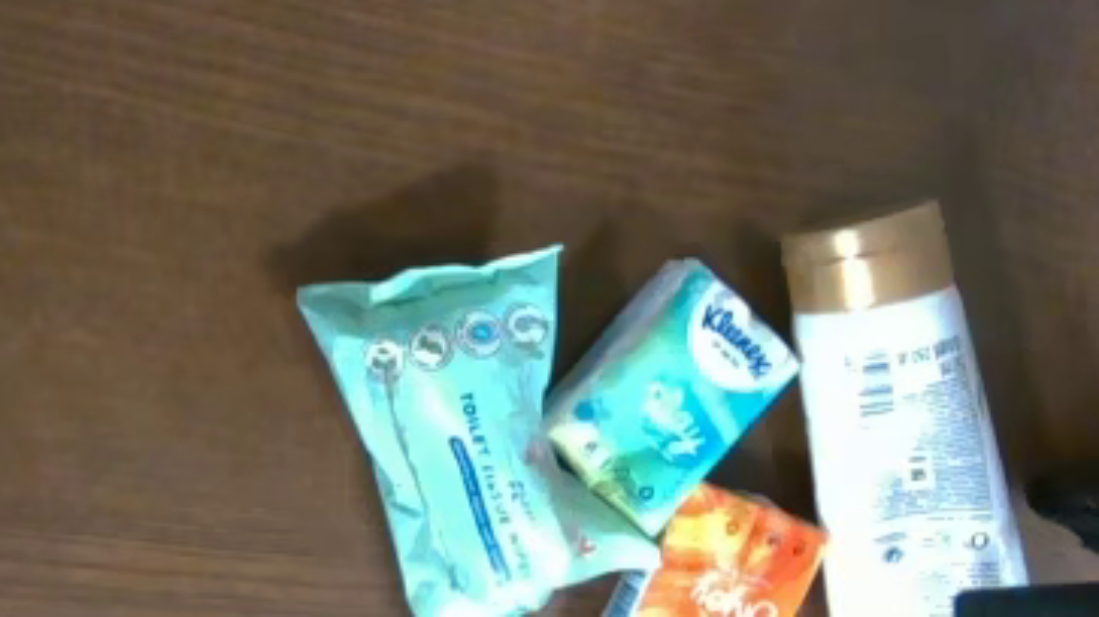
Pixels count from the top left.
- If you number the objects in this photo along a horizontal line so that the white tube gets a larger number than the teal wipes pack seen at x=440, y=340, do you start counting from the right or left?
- left
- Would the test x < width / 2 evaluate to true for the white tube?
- no
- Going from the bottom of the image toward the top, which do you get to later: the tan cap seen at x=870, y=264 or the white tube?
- the tan cap
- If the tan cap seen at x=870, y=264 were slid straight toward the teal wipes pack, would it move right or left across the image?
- left
